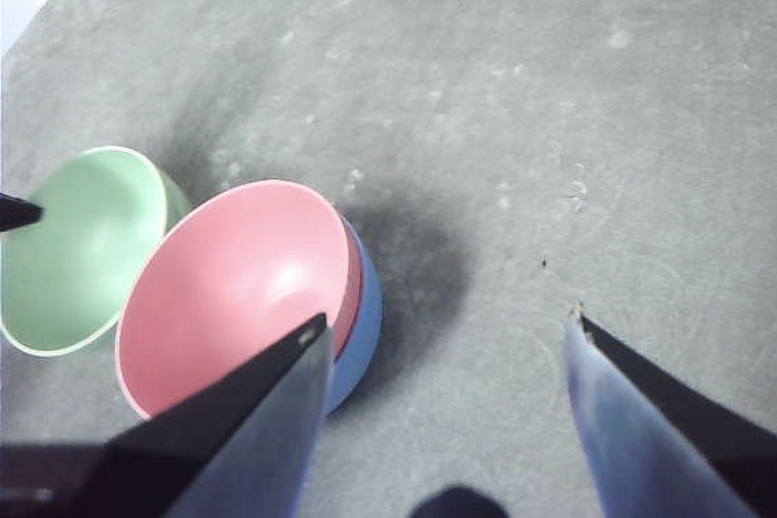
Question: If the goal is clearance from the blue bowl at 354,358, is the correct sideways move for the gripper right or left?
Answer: right

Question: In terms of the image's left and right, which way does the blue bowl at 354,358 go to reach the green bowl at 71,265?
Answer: left

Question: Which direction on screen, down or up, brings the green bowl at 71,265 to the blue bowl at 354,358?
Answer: down

